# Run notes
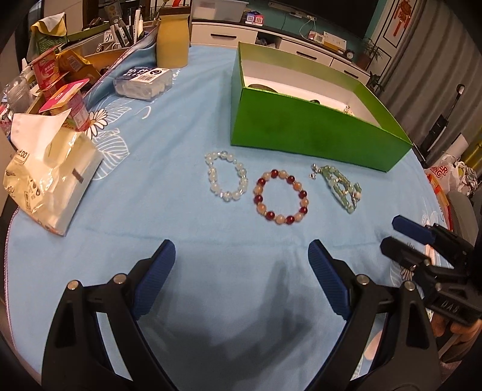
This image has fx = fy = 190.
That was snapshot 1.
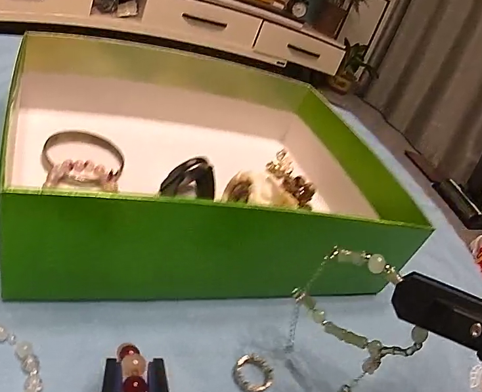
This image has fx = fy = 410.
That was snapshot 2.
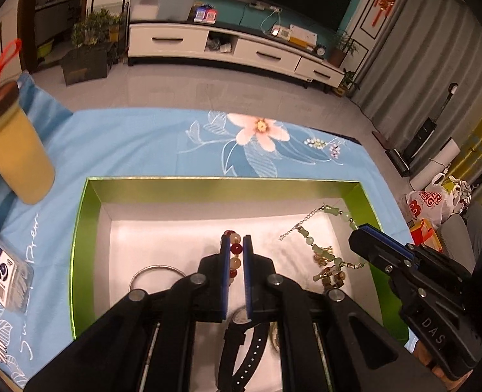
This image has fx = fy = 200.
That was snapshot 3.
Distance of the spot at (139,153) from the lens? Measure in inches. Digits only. 8.8
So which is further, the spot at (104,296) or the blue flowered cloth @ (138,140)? blue flowered cloth @ (138,140)
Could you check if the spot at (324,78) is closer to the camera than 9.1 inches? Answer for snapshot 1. no
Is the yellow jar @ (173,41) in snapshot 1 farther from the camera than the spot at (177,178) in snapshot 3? yes
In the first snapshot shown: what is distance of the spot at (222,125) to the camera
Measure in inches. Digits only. 8.6
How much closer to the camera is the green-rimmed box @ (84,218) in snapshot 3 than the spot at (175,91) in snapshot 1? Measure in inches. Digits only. 5.5
